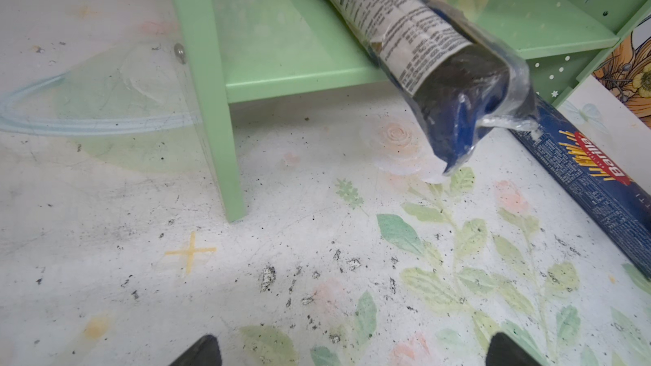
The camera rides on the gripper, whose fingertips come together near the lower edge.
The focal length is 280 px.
How far ahead of the fingertips, along the approach axis, is the Barilla box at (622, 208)? Use cm. Number only. 20.8
The Barilla box: left or right of the hand? right
